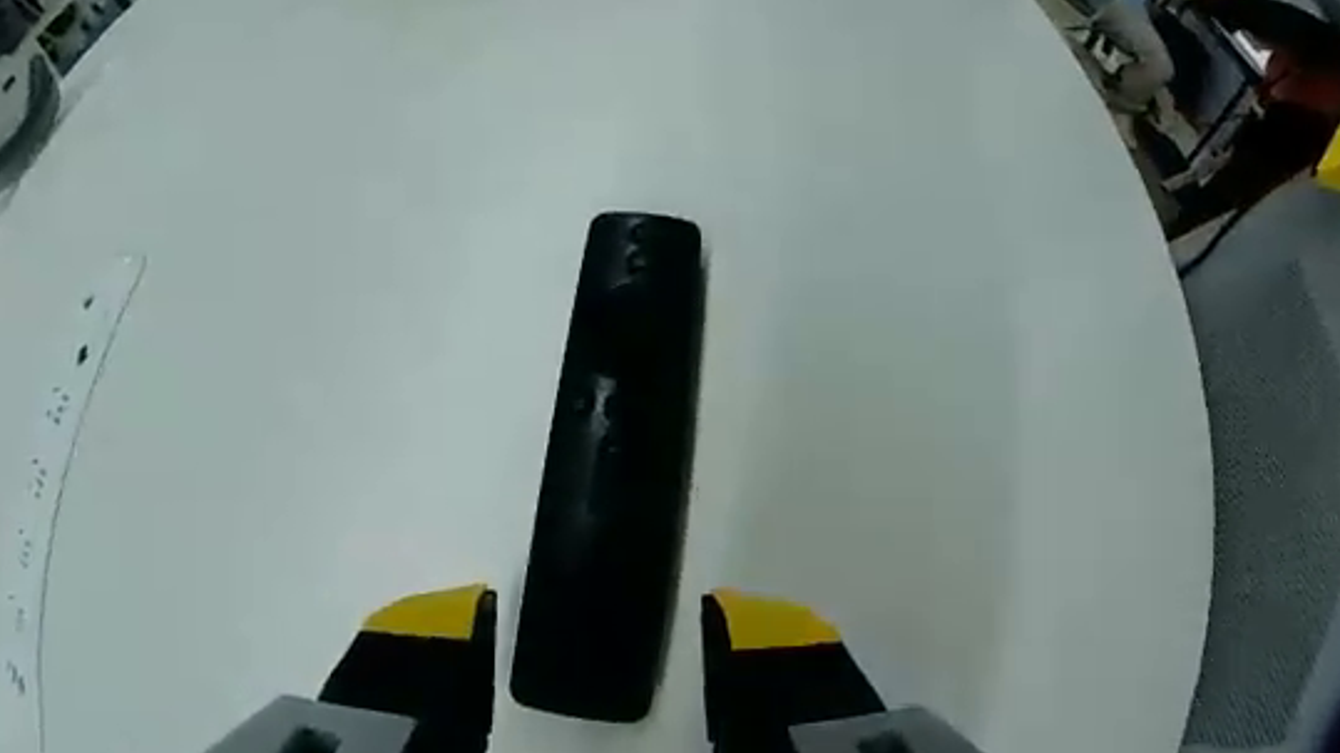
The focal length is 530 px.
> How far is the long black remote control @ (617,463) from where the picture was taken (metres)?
0.138m.
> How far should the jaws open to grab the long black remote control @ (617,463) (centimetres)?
3.9cm.
